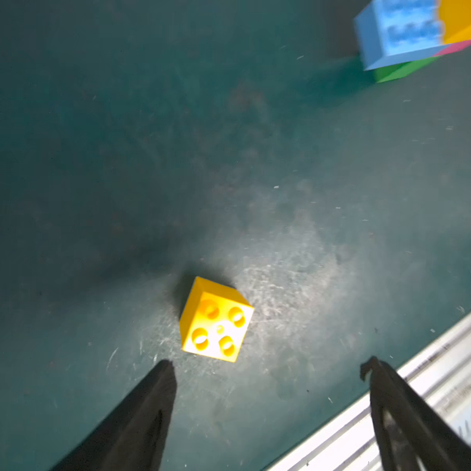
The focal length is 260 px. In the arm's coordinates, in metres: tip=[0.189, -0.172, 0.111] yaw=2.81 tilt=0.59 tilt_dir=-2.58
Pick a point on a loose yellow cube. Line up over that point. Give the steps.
Loose yellow cube: at (216, 320)
Going straight down, the gripper lands at: (233, 326)
Error right in the image ≈ -0.009 m
Error up in the image ≈ 0.004 m
Image right, in the arm's axes = (cos(yaw), sin(yaw)) = (cos(2.81), sin(2.81)) = (-0.946, 0.326)
Image up, in the arm's axes = (-sin(yaw), cos(yaw)) = (-0.326, -0.946)
Move = error right × image right + error up × image up = -0.009 × (-0.946, 0.326) + 0.004 × (-0.326, -0.946) = (0.007, -0.007) m
Goal = tip + move = (0.189, -0.172) + (0.007, -0.007) = (0.196, -0.179) m
Distance to move = √(0.007² + (-0.007)²) = 0.010 m
Already lined up (within 0.02 m)? 0.010 < 0.02, so yes
